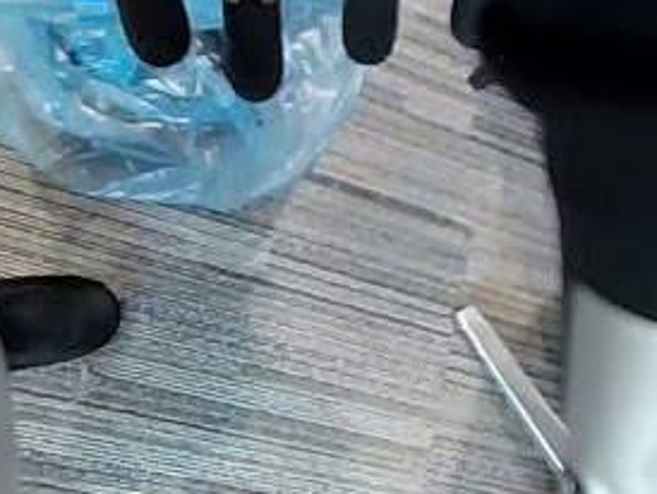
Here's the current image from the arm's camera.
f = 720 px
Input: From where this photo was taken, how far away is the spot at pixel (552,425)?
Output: 64.7 centimetres.
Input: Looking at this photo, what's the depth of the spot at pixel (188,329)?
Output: 58.1 centimetres.
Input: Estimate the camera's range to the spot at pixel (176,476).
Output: 57.0 centimetres.
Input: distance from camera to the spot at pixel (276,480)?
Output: 59.7 centimetres.
